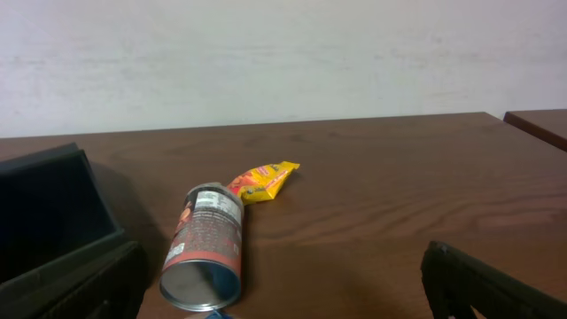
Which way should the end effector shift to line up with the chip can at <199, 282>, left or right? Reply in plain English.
Horizontally, the chip can at <199, 282> is offset from the gripper to the left.
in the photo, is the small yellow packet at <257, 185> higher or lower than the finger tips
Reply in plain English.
The small yellow packet at <257, 185> is higher in the photo.
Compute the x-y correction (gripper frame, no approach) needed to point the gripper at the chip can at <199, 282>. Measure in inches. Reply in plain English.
The sideways and vertical offset from the gripper's axis to the chip can at <199, 282> is 2.6 in to the left and 4.6 in down.
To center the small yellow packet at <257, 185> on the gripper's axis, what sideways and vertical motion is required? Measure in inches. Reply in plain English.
The in-plane displacement from the gripper axis to the small yellow packet at <257, 185> amounts to 1.3 in to the left and 4.6 in down.
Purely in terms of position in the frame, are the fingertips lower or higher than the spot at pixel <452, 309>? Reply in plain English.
In the frame, the fingertips appear higher than the spot at pixel <452, 309>.
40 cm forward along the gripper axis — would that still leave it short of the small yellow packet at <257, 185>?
No.
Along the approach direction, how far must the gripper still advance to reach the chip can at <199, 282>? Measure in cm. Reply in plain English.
Depth-wise, along the approach, the chip can at <199, 282> lies in front of the fingers by 9.8 cm.
